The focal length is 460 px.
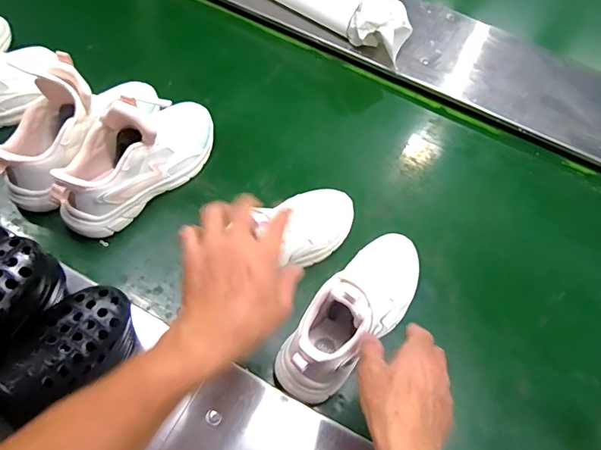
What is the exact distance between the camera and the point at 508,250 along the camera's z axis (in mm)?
684

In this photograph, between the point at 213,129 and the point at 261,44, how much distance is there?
256 mm

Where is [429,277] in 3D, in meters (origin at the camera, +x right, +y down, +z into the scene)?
(0.180, 0.074, 0.638)

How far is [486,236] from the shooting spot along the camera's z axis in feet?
2.267

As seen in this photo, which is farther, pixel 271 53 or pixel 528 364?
pixel 271 53

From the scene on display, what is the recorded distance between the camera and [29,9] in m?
0.842

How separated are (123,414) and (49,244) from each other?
1.249 feet

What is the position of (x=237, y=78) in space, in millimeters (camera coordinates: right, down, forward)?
(-110, -258, 801)

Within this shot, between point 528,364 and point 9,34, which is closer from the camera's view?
point 528,364

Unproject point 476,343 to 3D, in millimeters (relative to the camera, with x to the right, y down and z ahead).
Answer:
(234, 157, 603)

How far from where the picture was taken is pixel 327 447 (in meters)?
0.589

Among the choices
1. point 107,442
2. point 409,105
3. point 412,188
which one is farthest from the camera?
point 409,105

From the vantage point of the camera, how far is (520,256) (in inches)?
26.86

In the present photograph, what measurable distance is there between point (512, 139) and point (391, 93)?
222 millimetres

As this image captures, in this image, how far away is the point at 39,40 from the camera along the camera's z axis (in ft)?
2.526

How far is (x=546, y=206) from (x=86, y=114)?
0.701 metres

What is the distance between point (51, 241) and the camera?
2.006 ft

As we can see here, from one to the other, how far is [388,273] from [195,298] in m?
0.283

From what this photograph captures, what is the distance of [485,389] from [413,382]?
24.6cm

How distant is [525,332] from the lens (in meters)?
0.616

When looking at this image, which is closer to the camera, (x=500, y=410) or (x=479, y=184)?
(x=500, y=410)

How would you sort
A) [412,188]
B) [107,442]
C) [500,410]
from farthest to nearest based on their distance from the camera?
1. [412,188]
2. [500,410]
3. [107,442]

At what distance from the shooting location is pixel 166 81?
2.533 feet
